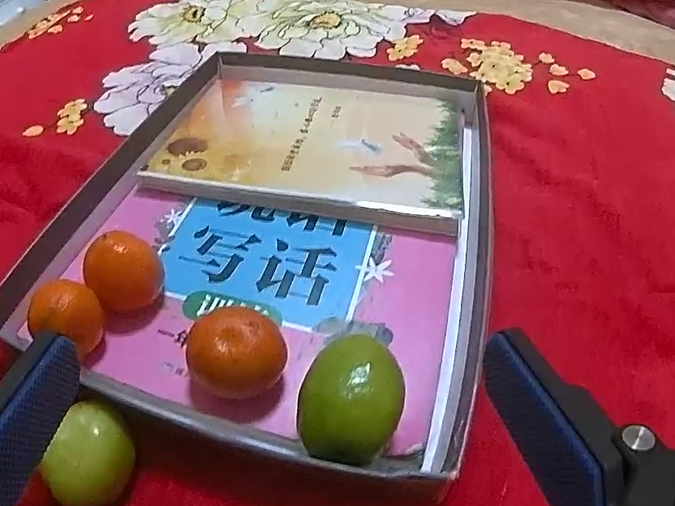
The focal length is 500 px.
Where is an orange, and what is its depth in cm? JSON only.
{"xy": [238, 353], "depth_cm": 18.6}
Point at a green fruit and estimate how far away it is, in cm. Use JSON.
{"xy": [354, 393], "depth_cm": 16.2}
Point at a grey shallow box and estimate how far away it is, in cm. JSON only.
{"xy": [458, 357], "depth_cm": 20.7}
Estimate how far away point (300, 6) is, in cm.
53.3
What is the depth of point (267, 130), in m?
0.352
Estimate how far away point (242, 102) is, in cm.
38.2
